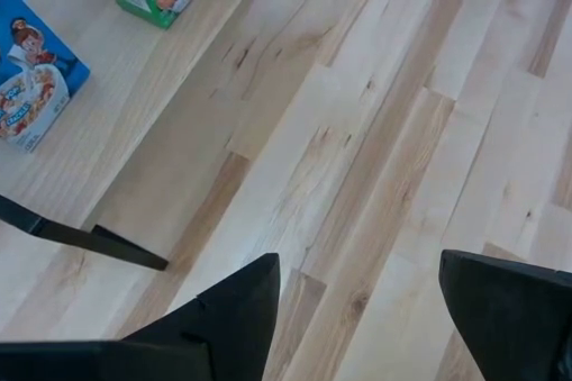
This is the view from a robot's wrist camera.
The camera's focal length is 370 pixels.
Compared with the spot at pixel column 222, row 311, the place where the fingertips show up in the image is higher.
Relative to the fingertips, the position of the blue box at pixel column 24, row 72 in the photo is higher.
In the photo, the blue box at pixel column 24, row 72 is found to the left of the gripper.
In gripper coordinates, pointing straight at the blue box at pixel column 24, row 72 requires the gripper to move up.
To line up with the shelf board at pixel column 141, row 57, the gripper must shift left.
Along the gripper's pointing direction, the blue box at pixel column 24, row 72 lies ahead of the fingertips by 13 centimeters.
